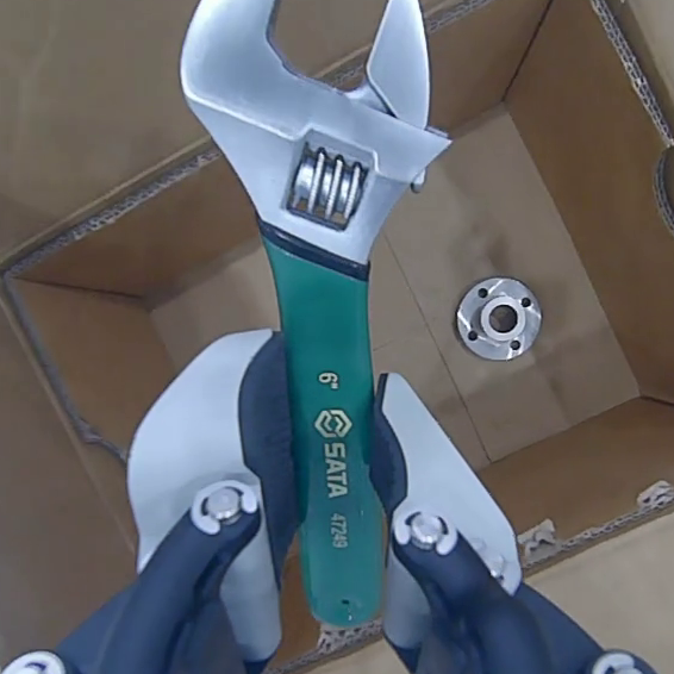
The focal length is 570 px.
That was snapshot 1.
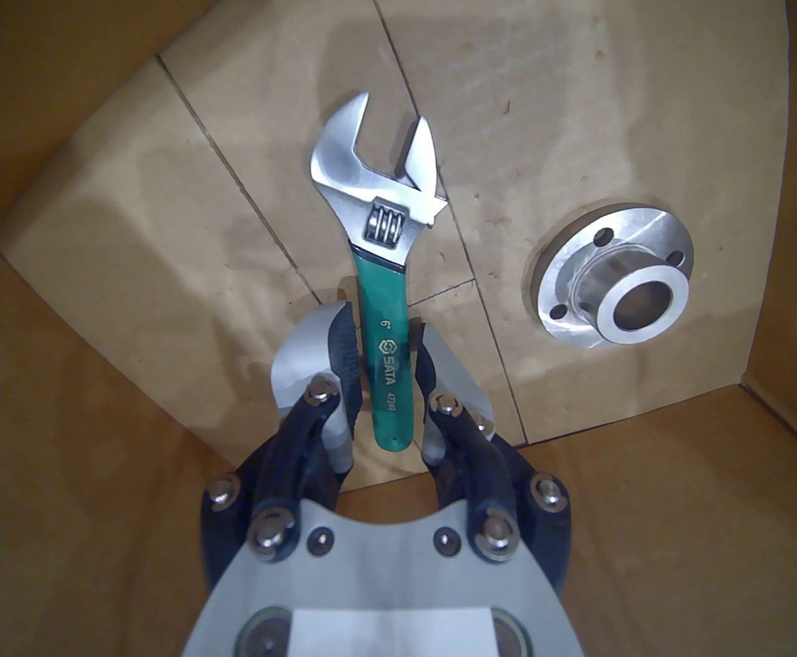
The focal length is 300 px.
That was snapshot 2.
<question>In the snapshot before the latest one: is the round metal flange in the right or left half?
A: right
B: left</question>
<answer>A</answer>
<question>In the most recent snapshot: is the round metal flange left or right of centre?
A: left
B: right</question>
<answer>B</answer>
